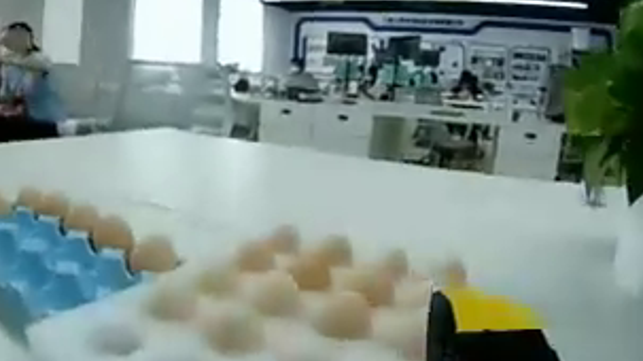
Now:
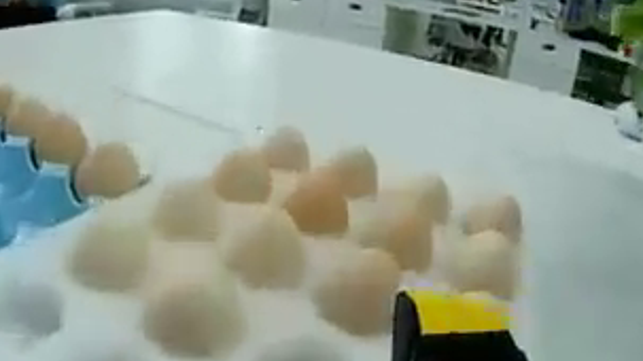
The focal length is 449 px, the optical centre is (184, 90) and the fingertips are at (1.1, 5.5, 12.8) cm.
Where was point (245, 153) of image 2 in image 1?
[254, 243]
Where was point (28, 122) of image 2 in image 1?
[84, 220]
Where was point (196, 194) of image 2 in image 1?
[224, 267]
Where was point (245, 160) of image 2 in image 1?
[256, 244]
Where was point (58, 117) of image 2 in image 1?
[108, 218]
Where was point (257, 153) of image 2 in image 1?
[265, 240]
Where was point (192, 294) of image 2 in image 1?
[231, 324]
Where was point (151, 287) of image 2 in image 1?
[201, 324]
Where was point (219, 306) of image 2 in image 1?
[250, 332]
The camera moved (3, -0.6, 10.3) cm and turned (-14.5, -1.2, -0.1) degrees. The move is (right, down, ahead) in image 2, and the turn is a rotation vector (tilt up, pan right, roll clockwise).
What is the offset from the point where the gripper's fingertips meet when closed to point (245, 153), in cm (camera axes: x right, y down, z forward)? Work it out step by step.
Same point in image 1: (254, 243)
Lens distortion: too large to triangulate
Depth ≈ 27.9 cm
Right of the camera = (x - centre x) × depth / focal length = (245 - 184) × 27.9 / 449 = 3.8 cm
Down from the camera = (y - centre y) × depth / focal length = (153 - 90) × 27.9 / 449 = 3.9 cm
From the fingertips = (right, down, depth) - fingertips = (3.8, 3.9, 27.9) - (1.1, 5.5, 12.8) = (2.7, -1.6, 15.1) cm
Is that point where the fingertips would close? no
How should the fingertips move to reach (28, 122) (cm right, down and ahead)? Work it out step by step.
Same point in image 1: (84, 220)
Lens distortion: small
With the camera's turn undone = (84, 220) rotated by (14.5, 1.2, 0.1) degrees = (97, 102)
Shift in x = 97 - 28 = 69 px
Pixels from centre = 97 - 184 = -87 px
Depth = (focal length × move right - pixels from centre × move ahead) / shift = (449 × 3 - (-87) × 10.3) / 69 = (1347 - (-896.1)) / 69 = 2243.1 / 69 = 32.5 cm
Right of the camera ≈ -11.8 cm
Down from the camera ≈ 2.4 cm
From the fingertips = (right, down, depth) - fingertips = (-11.8, 2.4, 32.5) - (1.1, 5.5, 12.8) = (-12.9, -3.1, 19.7) cm
Is that point where the fingertips would close? no
